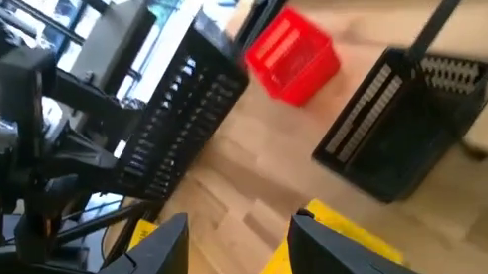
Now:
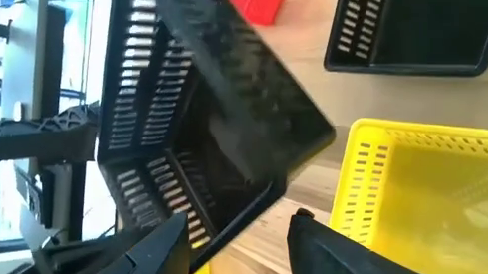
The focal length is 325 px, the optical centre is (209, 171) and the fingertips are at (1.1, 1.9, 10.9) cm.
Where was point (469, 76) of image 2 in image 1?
[386, 202]
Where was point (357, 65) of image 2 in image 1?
[333, 165]
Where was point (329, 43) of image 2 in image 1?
[320, 143]
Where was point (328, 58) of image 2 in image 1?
[315, 152]
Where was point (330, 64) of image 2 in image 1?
[314, 156]
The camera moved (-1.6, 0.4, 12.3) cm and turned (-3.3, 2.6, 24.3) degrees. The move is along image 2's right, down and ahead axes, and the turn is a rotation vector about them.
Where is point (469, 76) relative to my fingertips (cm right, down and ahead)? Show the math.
Match in image 1: (386, 202)
Lens distortion: small
With the camera's turn undone = (386, 202) rotated by (3.3, -2.6, -24.3) degrees = (361, 112)
Parallax in x = 361 − 469 = -108 px
Pixels from centre = 361 − 209 = 152 px
Depth = (focal length × move right − pixels from centre × move ahead) ÷ parallax = (325 × (-1.6) − 152 × 12.3) ÷ (-108) = (-520 − 1869.6) ÷ (-108) = -2389.6 ÷ (-108) = 22.1 cm
Right of the camera ≈ 17.9 cm
Down from the camera ≈ -6.5 cm
Offset = (right, down, depth) − fingertips = (17.9, -6.5, 22.1) − (1.1, 1.9, 10.9) = (16.8, -8.4, 11.2) cm
Between the fingers? no
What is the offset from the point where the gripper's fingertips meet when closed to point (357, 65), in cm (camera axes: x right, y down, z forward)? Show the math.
Match in image 1: (333, 165)
Lens distortion: small
With the camera's turn undone = (333, 165) rotated by (3.3, -2.6, -24.3) degrees = (300, 100)
Parallax in x = 300 − 357 = -57 px
Pixels from centre = 300 − 209 = 91 px
Depth = (focal length × move right − pixels from centre × move ahead) ÷ parallax = (325 × (-1.6) − 91 × 12.3) ÷ (-57) = (-520 − 1119.3) ÷ (-57) = -1639.3 ÷ (-57) = 28.8 cm
Right of the camera = (x − centre x) × depth ÷ focal length = (357 − 209) × 28.8 ÷ 325 = 13.1 cm
Down from the camera = (y − centre y) × depth ÷ focal length = (65 − 171) × 28.8 ÷ 325 = -9.4 cm
Offset = (right, down, depth) − fingertips = (13.1, -9.4, 28.8) − (1.1, 1.9, 10.9) = (12.0, -11.3, 17.9) cm
Between the fingers? no
